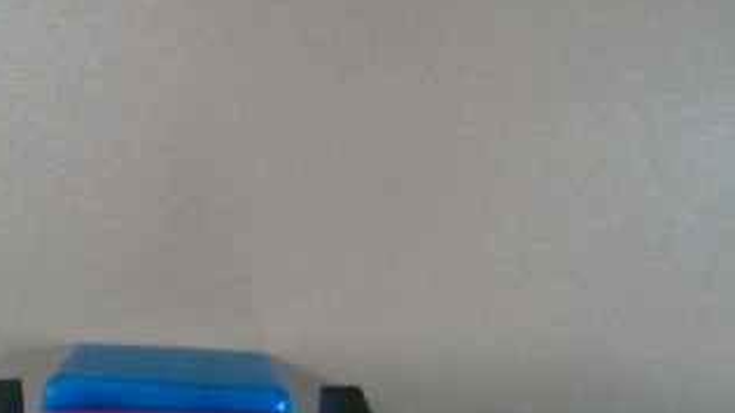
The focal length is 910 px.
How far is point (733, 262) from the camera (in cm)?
23.5
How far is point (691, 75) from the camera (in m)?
0.240
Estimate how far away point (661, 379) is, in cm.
23.1
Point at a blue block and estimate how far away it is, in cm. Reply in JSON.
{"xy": [101, 376], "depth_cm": 17.9}
